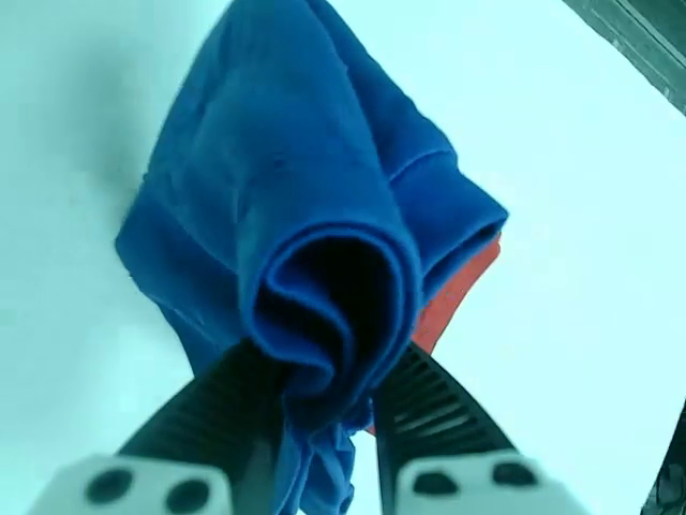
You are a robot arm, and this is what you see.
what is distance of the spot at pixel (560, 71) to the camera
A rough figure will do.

34 cm

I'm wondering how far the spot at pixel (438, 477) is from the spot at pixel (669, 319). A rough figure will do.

40 cm

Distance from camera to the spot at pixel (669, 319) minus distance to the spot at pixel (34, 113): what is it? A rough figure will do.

15 cm

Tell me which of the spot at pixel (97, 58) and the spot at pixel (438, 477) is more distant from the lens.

The spot at pixel (97, 58)

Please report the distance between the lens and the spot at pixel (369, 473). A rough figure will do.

31 cm

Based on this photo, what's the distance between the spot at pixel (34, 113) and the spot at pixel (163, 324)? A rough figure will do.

12 cm

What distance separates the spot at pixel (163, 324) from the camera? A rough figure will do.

26 cm

